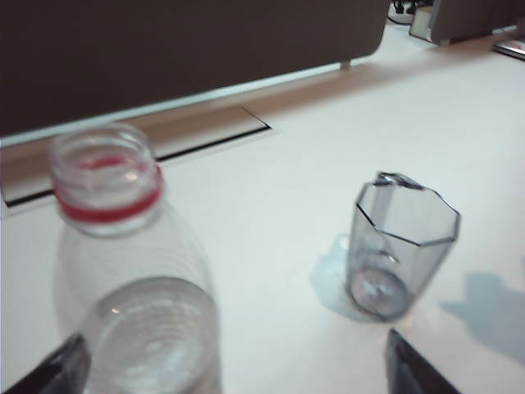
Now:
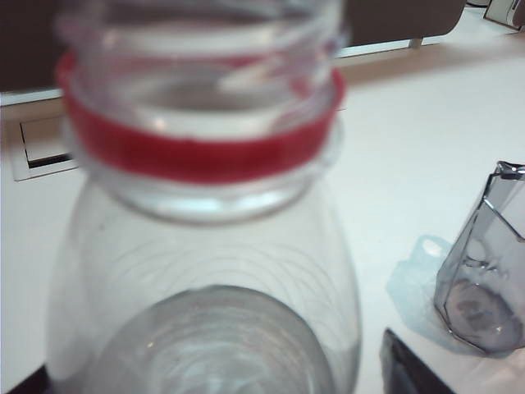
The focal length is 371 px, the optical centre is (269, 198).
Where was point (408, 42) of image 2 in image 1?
[338, 64]
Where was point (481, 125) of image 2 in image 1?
[396, 137]
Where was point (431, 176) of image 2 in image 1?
[351, 184]
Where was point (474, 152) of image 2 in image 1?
[388, 160]
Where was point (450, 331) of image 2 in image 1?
[356, 305]
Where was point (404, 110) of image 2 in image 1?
[332, 128]
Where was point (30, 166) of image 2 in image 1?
[8, 205]
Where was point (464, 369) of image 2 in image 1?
[365, 333]
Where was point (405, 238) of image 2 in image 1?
[326, 237]
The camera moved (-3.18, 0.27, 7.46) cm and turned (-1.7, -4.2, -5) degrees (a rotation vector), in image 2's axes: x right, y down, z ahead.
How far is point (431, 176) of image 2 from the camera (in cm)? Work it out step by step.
Same point in image 1: (351, 184)
Lens distortion: small
With the camera's turn undone = (351, 184) rotated by (1.7, 4.2, 5) degrees = (382, 181)
Parallax in x = 382 - 431 = -49 px
Pixels from centre = 382 - 269 = 113 px
Depth = (focal length · move right - pixels from centre · move ahead) / parallax = (371 · (-3.18) - 113 · 7.46) / (-49) = (-1179.78 - 842.98) / (-49) = -2022.76 / (-49) = 41.3 cm
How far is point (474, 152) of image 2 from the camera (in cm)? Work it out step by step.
Same point in image 1: (388, 160)
Lens distortion: small
With the camera's turn undone = (388, 160) rotated by (1.7, 4.2, 5) degrees = (423, 160)
Parallax in x = 423 - 474 = -51 px
Pixels from centre = 423 - 269 = 154 px
Depth = (focal length · move right - pixels from centre · move ahead) / parallax = (371 · (-3.18) - 154 · 7.46) / (-51) = (-1179.78 - 1148.84) / (-51) = -2328.62 / (-51) = 45.7 cm
